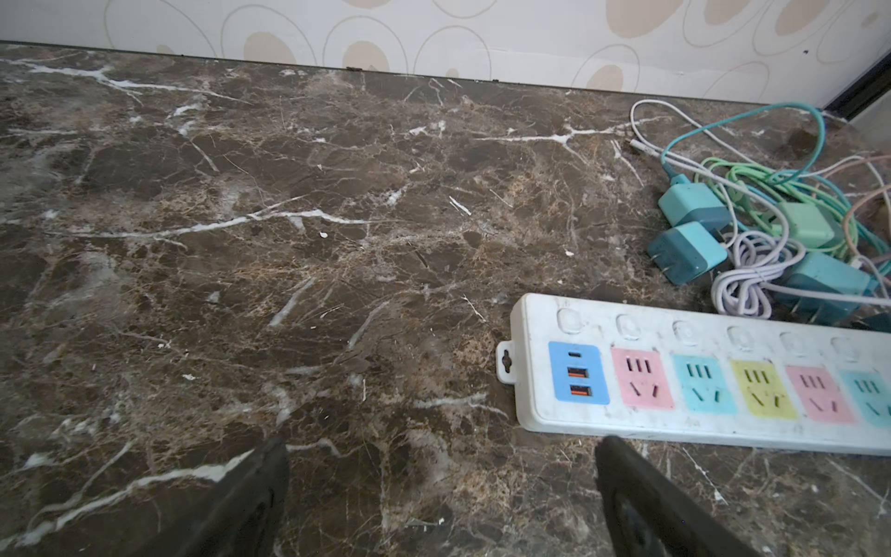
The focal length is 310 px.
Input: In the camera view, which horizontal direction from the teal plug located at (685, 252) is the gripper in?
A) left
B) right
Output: A
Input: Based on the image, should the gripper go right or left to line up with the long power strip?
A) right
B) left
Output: A
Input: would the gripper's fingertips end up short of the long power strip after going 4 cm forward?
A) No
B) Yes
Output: B
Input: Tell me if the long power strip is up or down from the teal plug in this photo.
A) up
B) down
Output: B
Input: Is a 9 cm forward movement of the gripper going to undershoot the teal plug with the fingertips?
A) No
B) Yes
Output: B
